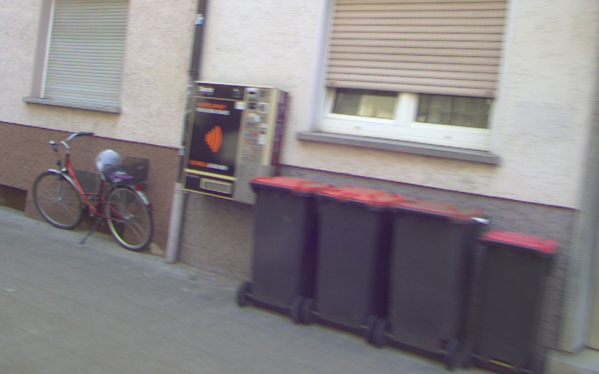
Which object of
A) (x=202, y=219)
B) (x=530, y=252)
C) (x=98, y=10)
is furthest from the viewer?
(x=98, y=10)

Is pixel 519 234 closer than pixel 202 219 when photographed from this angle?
Yes

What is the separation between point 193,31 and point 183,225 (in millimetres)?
1921

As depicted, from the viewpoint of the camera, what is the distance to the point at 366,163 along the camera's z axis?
483 centimetres

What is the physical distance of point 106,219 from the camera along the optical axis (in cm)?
602

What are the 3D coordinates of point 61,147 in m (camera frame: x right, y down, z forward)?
(-2.82, -0.46, 6.76)

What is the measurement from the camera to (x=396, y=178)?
4.70 metres

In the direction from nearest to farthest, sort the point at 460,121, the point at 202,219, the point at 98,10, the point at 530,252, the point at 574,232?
the point at 530,252
the point at 574,232
the point at 460,121
the point at 202,219
the point at 98,10

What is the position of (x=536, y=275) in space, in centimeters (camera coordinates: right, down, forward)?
(152, 54, 367)

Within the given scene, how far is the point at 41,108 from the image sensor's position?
7.07 m

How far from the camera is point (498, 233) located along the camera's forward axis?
4.15m

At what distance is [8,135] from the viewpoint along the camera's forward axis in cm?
744

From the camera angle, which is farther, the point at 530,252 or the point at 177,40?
the point at 177,40

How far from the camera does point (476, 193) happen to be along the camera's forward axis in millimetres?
4359

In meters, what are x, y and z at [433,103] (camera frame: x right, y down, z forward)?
(1.16, -0.70, 4.91)

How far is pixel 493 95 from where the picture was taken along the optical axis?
4.44m

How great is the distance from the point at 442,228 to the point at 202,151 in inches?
98.5

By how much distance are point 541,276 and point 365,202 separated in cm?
123

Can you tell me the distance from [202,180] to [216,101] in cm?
73

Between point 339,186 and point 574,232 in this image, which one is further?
point 339,186

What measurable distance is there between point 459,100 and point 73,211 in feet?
14.9

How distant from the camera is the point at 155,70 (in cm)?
612

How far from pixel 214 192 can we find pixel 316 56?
1518 millimetres
